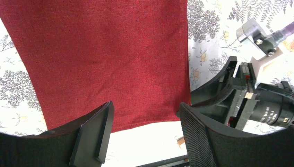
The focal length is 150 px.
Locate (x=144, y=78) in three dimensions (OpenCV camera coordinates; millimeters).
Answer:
(-6, -12, 262)

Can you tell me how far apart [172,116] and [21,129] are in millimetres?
261

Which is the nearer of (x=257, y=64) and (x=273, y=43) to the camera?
(x=273, y=43)

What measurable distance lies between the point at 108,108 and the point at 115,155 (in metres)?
0.215

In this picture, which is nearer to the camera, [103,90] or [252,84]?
[252,84]

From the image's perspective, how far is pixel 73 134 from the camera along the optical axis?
0.234 ft

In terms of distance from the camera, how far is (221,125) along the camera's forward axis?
0.284ft

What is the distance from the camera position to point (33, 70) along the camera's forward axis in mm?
218

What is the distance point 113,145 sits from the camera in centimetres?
29.3

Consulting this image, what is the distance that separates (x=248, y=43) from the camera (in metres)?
0.167

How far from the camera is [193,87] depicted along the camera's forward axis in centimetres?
30.2

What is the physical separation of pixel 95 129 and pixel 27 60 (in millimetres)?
191

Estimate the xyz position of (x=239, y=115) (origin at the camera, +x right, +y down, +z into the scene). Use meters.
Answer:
(0.125, 0.042, 0.200)

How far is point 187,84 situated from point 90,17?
0.198 m

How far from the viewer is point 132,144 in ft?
0.997

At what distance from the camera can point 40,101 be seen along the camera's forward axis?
0.769 ft

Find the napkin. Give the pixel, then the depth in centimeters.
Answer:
(104, 59), 23.6 centimeters

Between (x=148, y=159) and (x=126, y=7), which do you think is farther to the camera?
(x=148, y=159)
